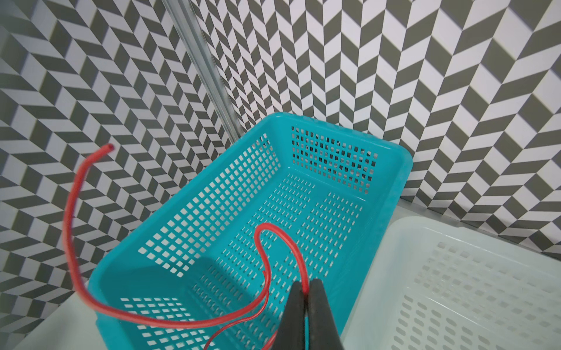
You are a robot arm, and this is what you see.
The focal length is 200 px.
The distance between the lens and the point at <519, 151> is 0.224 m.
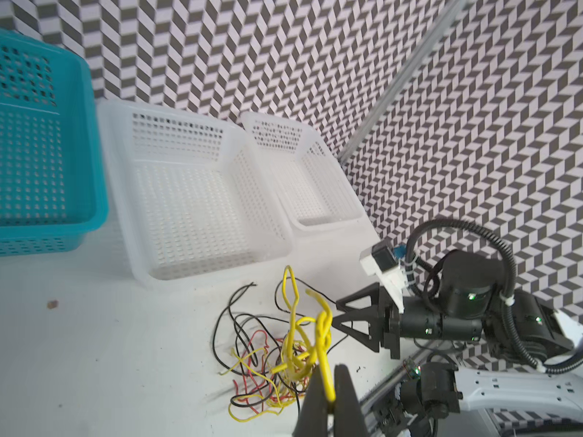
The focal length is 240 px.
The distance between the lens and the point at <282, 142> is 0.797 m.
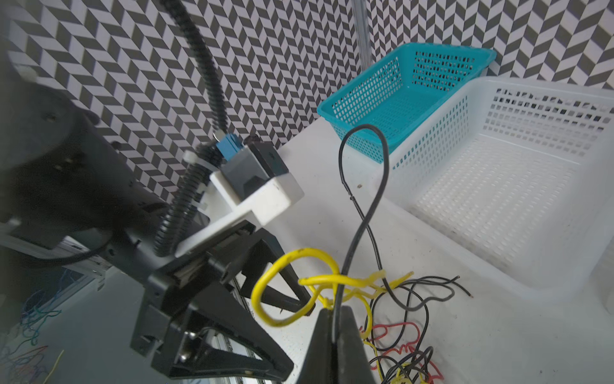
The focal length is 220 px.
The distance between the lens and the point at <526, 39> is 0.431 m.
